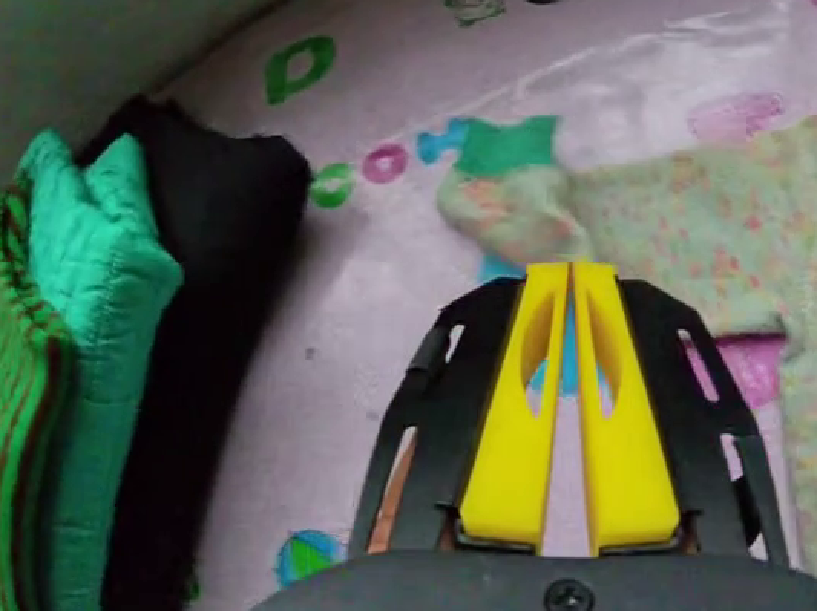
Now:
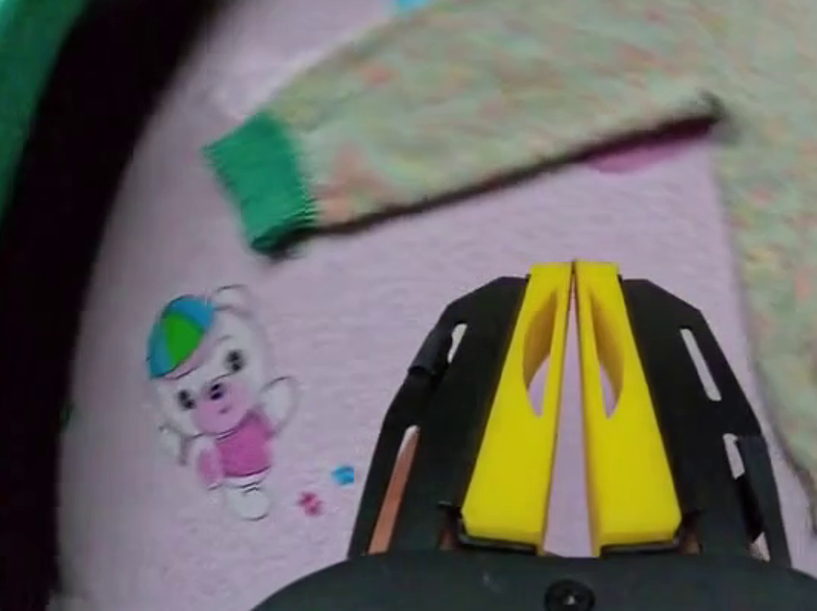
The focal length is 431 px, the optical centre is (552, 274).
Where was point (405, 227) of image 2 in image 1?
hidden
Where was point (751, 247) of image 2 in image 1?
[808, 467]
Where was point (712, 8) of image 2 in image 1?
[777, 227]
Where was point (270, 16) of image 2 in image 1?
[366, 262]
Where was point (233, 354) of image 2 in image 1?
hidden
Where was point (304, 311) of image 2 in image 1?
hidden
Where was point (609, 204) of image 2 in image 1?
hidden
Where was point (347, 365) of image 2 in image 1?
hidden
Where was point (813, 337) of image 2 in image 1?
out of view
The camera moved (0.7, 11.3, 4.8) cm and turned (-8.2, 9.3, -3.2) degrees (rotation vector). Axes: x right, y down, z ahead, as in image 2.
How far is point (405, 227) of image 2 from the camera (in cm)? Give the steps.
In image 1: hidden, so can't triangulate
Estimated depth ≈ 21.6 cm
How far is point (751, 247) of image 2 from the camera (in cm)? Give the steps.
In image 1: (808, 467)
Lens distortion: too large to triangulate
Estimated depth ≈ 22.9 cm
